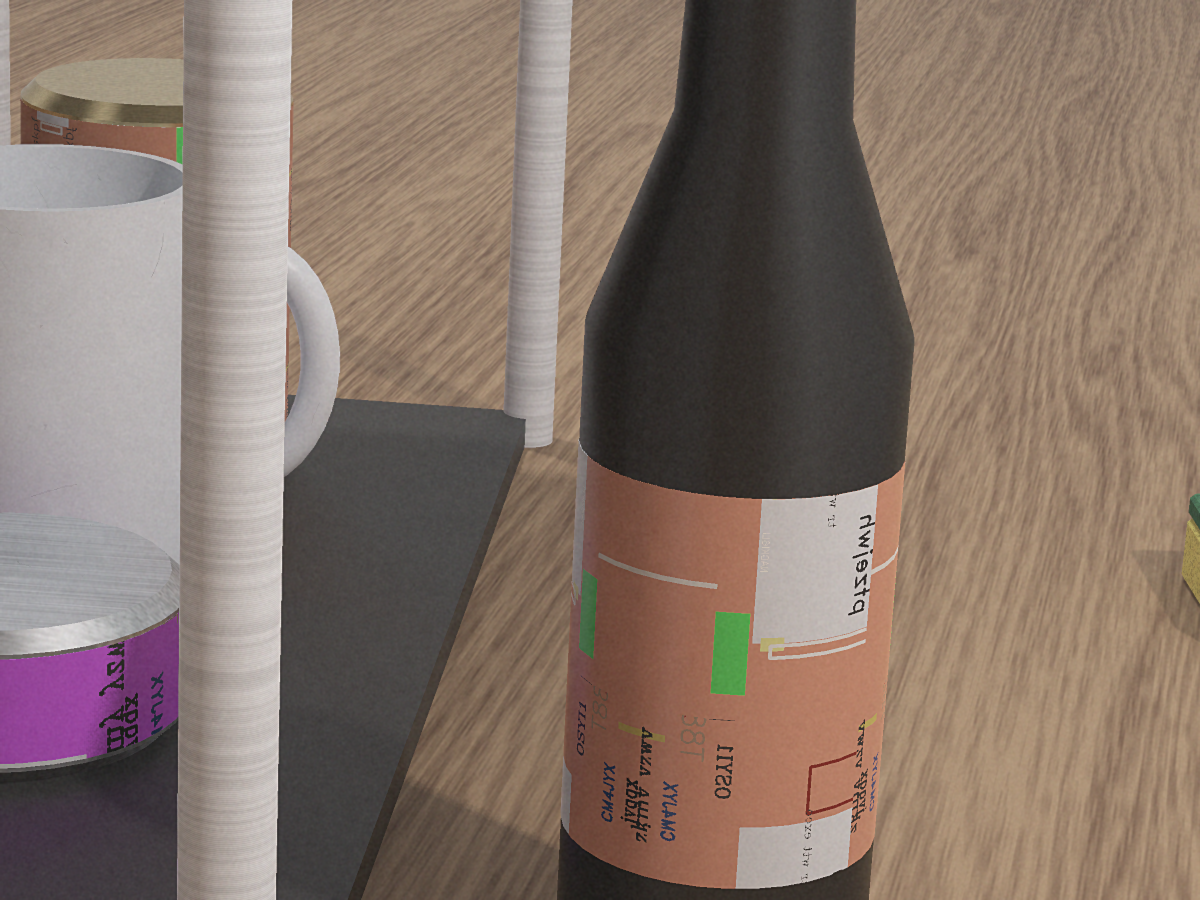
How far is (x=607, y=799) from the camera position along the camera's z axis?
0.571 metres

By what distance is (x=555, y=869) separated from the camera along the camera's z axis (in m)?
0.663

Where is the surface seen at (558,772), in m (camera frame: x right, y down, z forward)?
(-0.010, 0.074, 0.712)

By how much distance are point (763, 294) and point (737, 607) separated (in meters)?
0.056

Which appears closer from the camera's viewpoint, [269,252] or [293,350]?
[269,252]

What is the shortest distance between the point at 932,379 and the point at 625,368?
501 mm

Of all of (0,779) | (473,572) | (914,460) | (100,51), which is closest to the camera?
(0,779)

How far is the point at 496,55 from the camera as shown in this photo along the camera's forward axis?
1557 millimetres

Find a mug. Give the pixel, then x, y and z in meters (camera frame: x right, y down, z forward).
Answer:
[113,339], at (-0.119, -0.027, 0.758)

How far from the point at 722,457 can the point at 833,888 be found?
9.0cm

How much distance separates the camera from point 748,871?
1.856 ft

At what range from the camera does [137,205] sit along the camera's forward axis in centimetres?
75.3

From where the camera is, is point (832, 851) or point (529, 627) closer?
point (832, 851)

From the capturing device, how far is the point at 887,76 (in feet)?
5.097

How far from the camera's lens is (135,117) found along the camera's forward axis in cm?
81.7

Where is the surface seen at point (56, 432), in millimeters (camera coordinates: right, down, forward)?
(-133, -4, 760)

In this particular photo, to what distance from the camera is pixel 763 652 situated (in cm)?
55.3

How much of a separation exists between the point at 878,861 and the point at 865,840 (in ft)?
0.310
